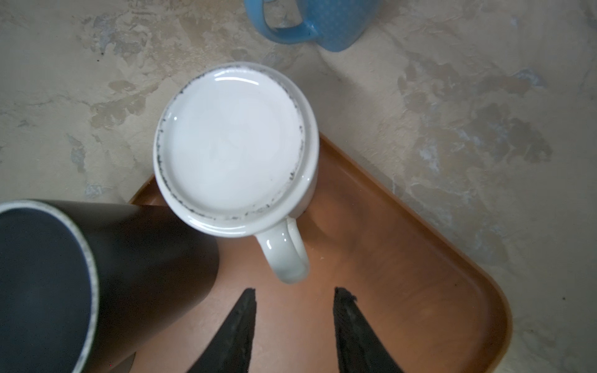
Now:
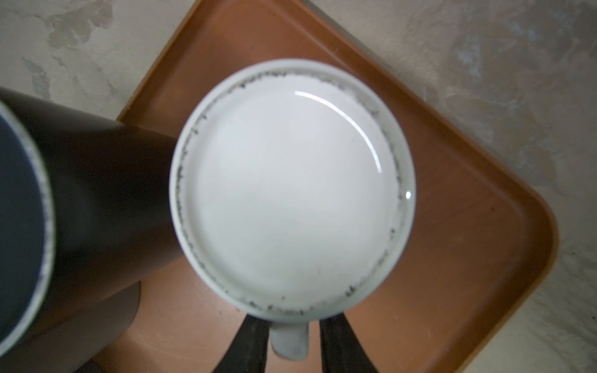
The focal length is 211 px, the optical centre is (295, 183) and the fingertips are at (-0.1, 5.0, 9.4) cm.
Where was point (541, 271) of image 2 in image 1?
[500, 349]
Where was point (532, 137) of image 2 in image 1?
[485, 223]
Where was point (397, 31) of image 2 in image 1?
[370, 131]
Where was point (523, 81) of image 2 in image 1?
[473, 176]
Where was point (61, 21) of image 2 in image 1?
[103, 108]
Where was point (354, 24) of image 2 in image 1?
[337, 124]
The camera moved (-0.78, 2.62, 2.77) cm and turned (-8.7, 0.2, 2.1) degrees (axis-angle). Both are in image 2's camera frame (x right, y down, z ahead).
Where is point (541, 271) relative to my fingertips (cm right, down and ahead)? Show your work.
Same point in image 1: (500, 349)
Lens distortion: small
Without the rotation = (500, 349) rotated by (8.7, -0.2, -2.1) degrees = (484, 295)
Shift in x = 484 - 541 = -57 px
Pixels from centre = 484 - 295 = 189 px
Depth = (focal length × move right - pixels from centre × move ahead) / shift = (211 × (-0.78) - 189 × 2.77) / (-57) = (-164.58 - 523.53) / (-57) = -688.11 / (-57) = 12.1 cm
Right of the camera ≈ 14.2 cm
Down from the camera ≈ 4.7 cm
Offset = (right, down, depth) - fingertips = (14.2, 4.7, 12.1) - (-0.1, 5.0, 9.4) = (14.3, -0.3, 2.7) cm
Is that point where the fingertips would close? no
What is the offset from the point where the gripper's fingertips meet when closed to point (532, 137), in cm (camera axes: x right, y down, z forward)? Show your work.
Same point in image 1: (485, 223)
Lens distortion: small
Without the rotation = (485, 223) rotated by (8.7, -0.2, -2.1) degrees = (482, 184)
Shift in x = 482 - 532 = -50 px
Pixels from centre = 482 - 295 = 187 px
Depth = (focal length × move right - pixels from centre × move ahead) / shift = (211 × (-0.78) - 187 × 2.77) / (-50) = (-164.58 - 517.99) / (-50) = -682.57 / (-50) = 13.7 cm
Right of the camera ≈ 15.5 cm
Down from the camera ≈ -2.8 cm
Offset = (right, down, depth) - fingertips = (15.5, -2.8, 13.7) - (-0.1, 5.0, 9.4) = (15.6, -7.8, 4.3) cm
Is that point where the fingertips would close? no
